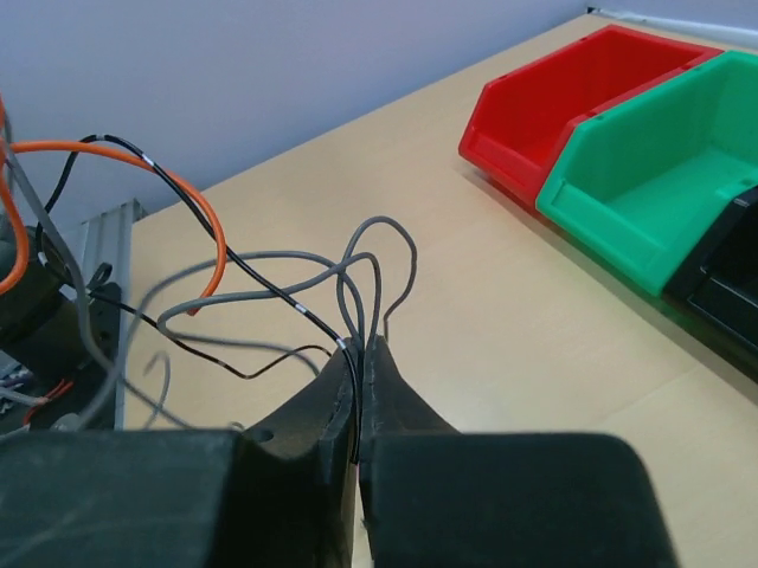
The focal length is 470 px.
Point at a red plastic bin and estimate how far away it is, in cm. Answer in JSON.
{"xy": [530, 109], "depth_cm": 43.9}
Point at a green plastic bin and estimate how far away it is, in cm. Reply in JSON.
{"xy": [643, 176], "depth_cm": 37.7}
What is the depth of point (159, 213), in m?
0.60
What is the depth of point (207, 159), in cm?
64.8
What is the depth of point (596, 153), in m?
0.34
